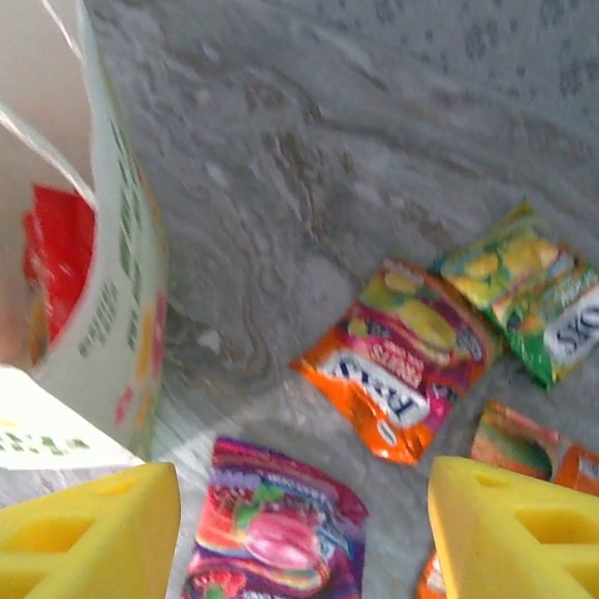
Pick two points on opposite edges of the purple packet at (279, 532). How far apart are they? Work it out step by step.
Physical size: about 12.1 cm
Endpoints: (201, 516), (365, 551)
Size in the image = sqrt((365 - 201)^2 + (551 - 516)^2) = 168 px
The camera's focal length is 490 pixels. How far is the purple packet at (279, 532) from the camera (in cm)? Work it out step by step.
Depth = focal length * physical size / size in the image = 490 * 12.1 / 168 = 35.3 cm
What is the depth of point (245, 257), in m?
0.462
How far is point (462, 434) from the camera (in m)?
0.404
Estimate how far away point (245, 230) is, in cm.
47.4
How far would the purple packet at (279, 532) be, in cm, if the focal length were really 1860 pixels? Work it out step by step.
Depth = focal length * physical size / size in the image = 1860 * 12.1 / 168 = 134.0 cm
